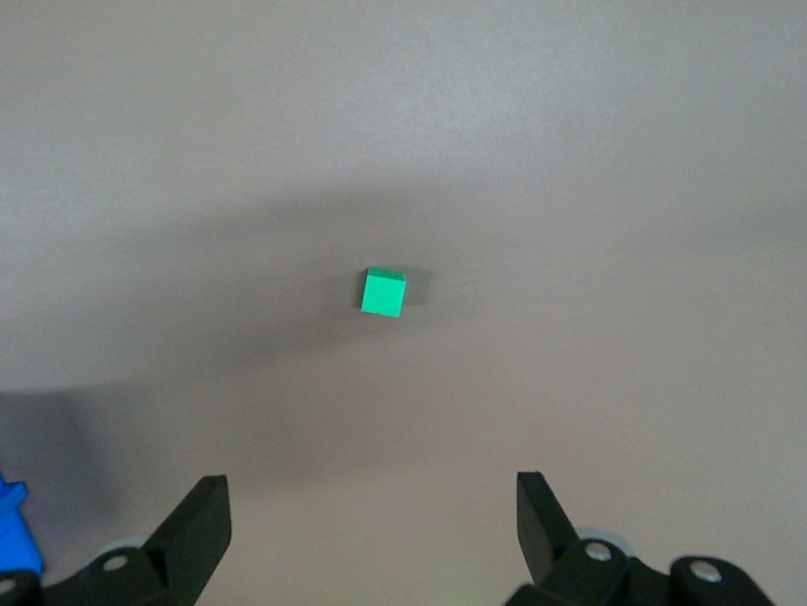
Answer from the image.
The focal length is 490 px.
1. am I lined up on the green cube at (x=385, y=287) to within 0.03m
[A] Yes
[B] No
[B] No
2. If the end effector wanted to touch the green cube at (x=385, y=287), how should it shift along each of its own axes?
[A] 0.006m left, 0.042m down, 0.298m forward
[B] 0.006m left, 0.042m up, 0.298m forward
[B] 0.006m left, 0.042m up, 0.298m forward
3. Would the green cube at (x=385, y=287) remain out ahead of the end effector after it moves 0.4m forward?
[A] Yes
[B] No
[B] No
